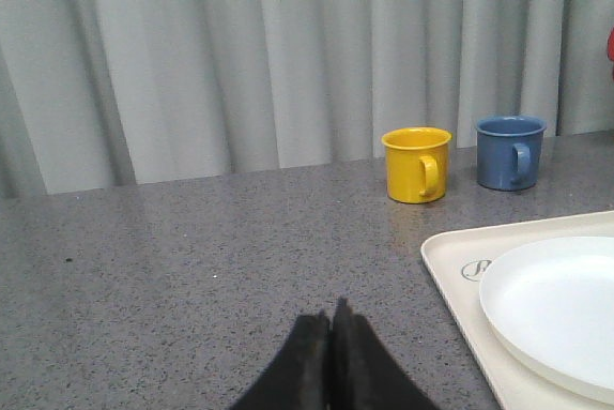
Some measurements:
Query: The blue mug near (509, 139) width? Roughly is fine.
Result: ~7 cm
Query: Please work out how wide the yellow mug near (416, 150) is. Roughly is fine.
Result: ~7 cm
